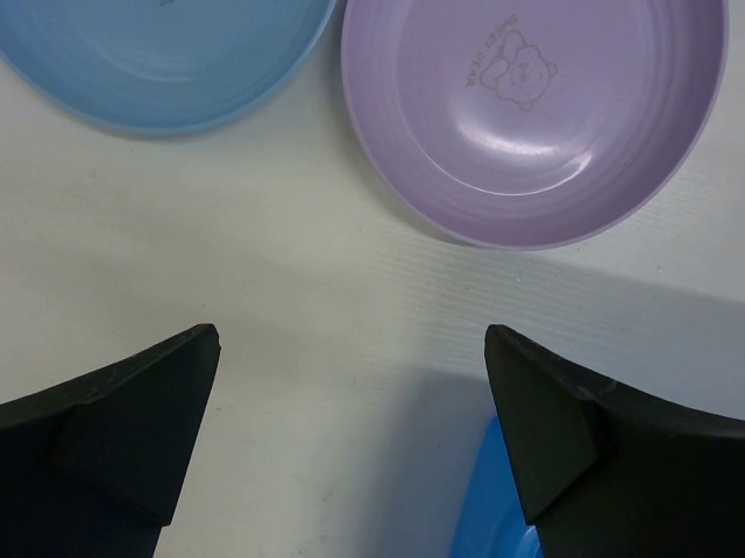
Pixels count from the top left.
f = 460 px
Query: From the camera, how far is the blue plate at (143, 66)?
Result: 9.8 in
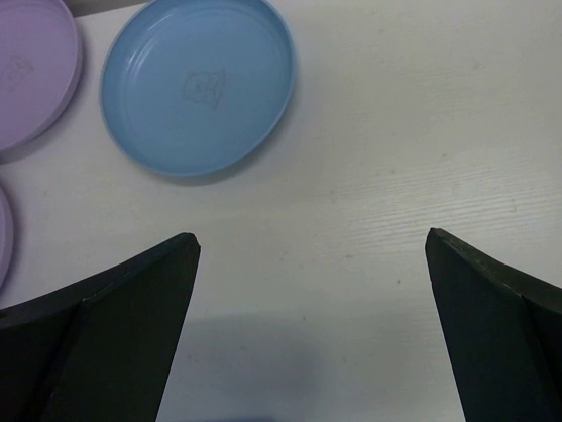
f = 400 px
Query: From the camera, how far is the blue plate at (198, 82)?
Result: 15.7 in
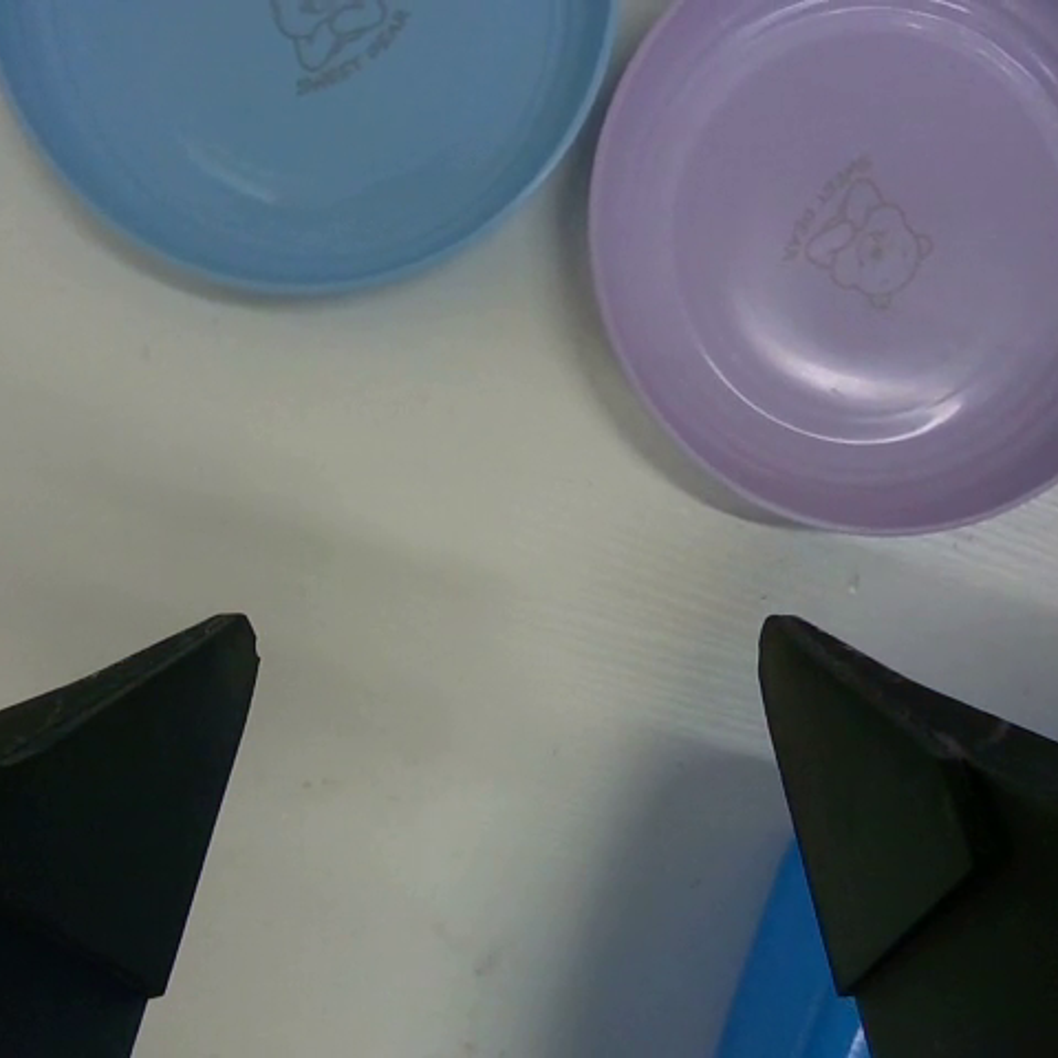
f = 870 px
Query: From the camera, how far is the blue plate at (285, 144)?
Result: 11.3 in
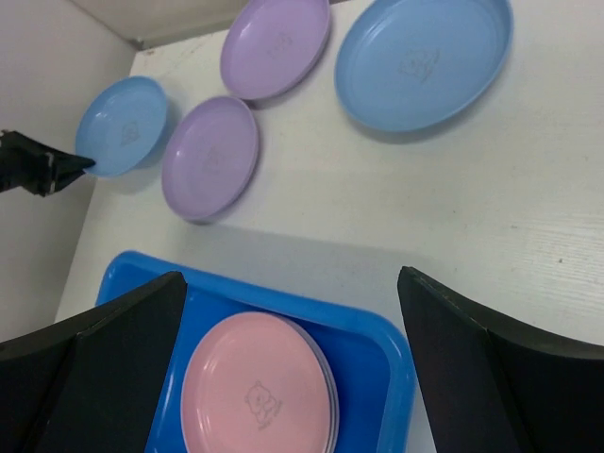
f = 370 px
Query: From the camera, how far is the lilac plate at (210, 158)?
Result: 23.1 in
